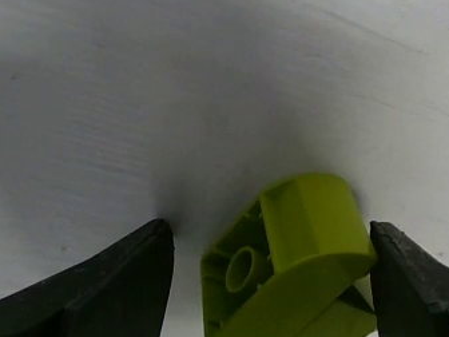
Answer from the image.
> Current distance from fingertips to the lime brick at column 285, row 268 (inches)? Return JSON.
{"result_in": 1.1}
